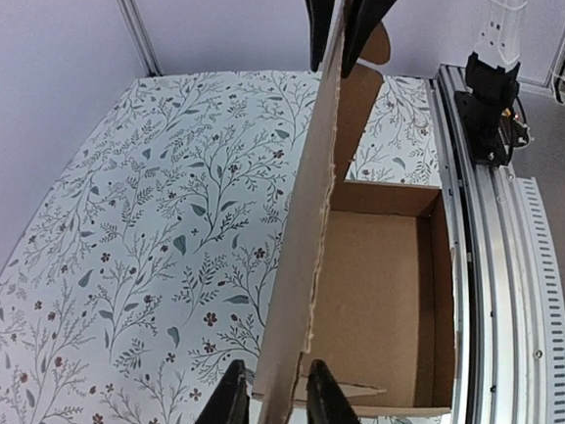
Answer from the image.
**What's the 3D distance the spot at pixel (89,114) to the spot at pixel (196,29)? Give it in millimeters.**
323 mm

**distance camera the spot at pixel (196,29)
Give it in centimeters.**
70.9 cm

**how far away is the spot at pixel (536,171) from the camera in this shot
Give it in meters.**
0.446 m

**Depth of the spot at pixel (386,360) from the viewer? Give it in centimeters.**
32.6 cm

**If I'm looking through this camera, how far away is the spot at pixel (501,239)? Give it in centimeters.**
38.9 cm

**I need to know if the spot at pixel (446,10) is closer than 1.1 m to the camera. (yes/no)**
yes

